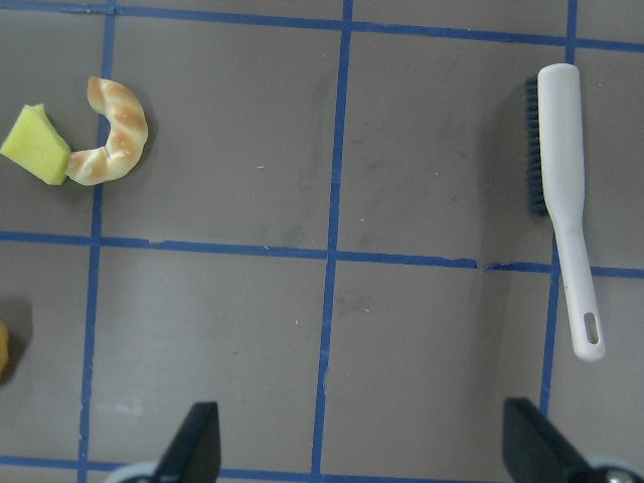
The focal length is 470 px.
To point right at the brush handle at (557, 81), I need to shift 21 centimetres to the right and 18 centimetres up.
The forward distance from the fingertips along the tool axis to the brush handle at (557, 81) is 30 centimetres.
